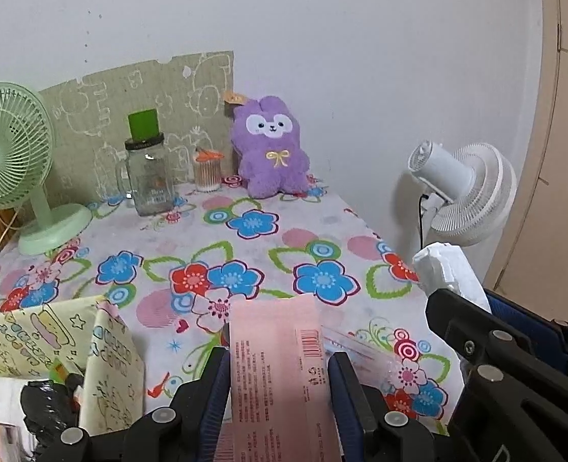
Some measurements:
> Determine whether the surface at column 25, row 295 is located at a distance greater than 830 mm from the camera. Yes or no?
no
> Which is closer to where the photo was taken from, the surface at column 406, row 221 or the surface at column 396, row 37?
Looking at the surface at column 406, row 221 and the surface at column 396, row 37, the camera sits closer to the surface at column 396, row 37.
> Checking: how far is the surface at column 396, row 37 from the surface at column 416, row 42? No need to be exact.
A string stretched from the surface at column 396, row 37 to the surface at column 416, row 42 would measure 65 mm.
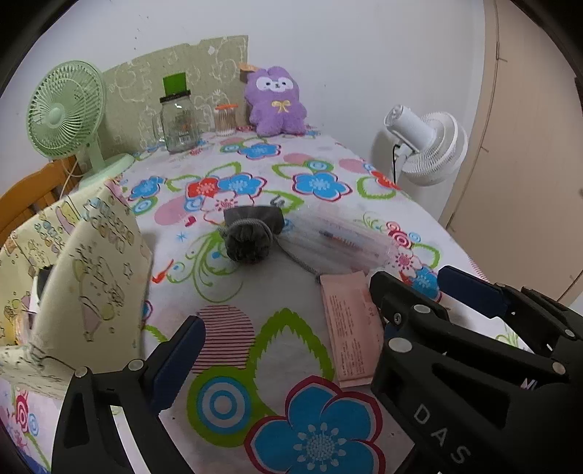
> Determine whether the surface at column 247, row 145 is located at a distance greater than 700 mm from the camera. Yes or no?
no
> Which is closer to where the photo was taken from, the surface at column 168, row 199 or the surface at column 316, row 265?
Looking at the surface at column 168, row 199 and the surface at column 316, row 265, the camera sits closer to the surface at column 316, row 265.
> Checking: how far is the surface at column 247, row 145 from the surface at column 316, row 265? No need to be exact.
A string stretched from the surface at column 247, row 145 to the surface at column 316, row 265 would measure 347 mm.
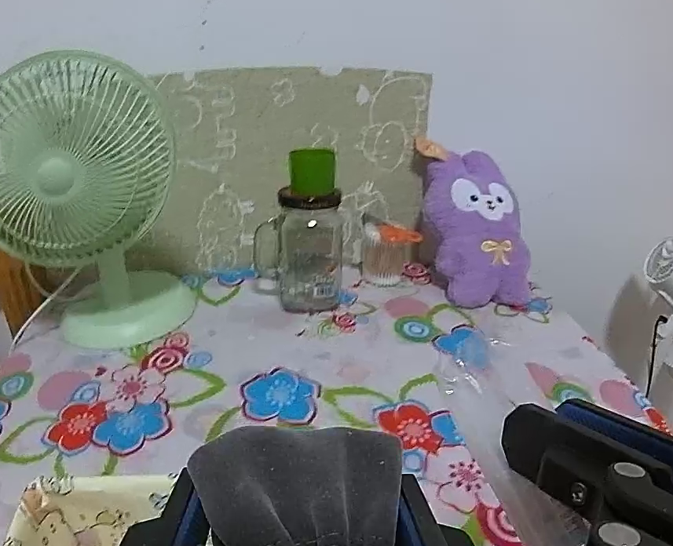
> Determine whether the surface at column 382, row 265 is located at a distance greater than 2000 mm from the camera. Yes or no?
no
> Which is closer to where the photo was taken from, the surface at column 589, row 347 or the surface at column 549, row 242?
Looking at the surface at column 589, row 347 and the surface at column 549, row 242, the camera sits closer to the surface at column 589, row 347.
> Checking: how far is the surface at column 589, row 347 from the surface at column 283, row 205? No need to be exact.
A string stretched from the surface at column 589, row 347 to the surface at column 283, row 205 would measure 398 mm.
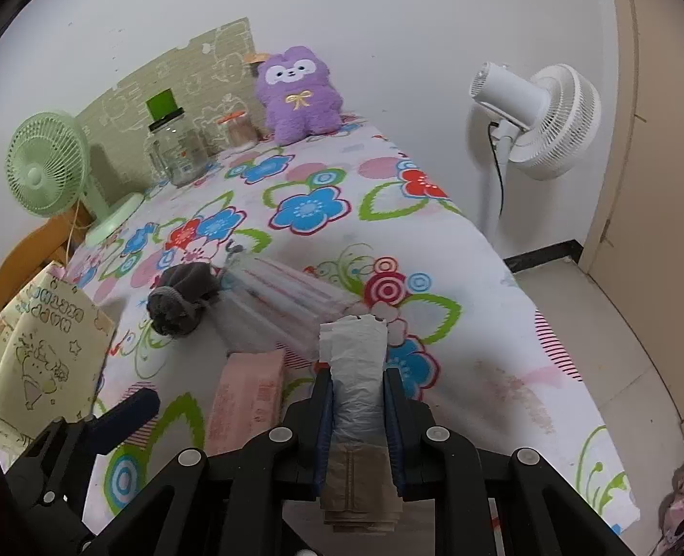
> Determine whether the surface at column 330, row 538 is located at a distance greater than 200 mm from the camera. Yes or no?
no
> Which is closer to where the photo was taken from, the surface at column 182, row 316 or the surface at column 446, row 117?
Looking at the surface at column 182, row 316 and the surface at column 446, row 117, the camera sits closer to the surface at column 182, row 316.
> Checking: how far is the surface at column 246, row 329 from the surface at column 446, row 117? No need to be exact.
A string stretched from the surface at column 246, row 329 to the surface at column 446, row 117 would measure 682 mm.
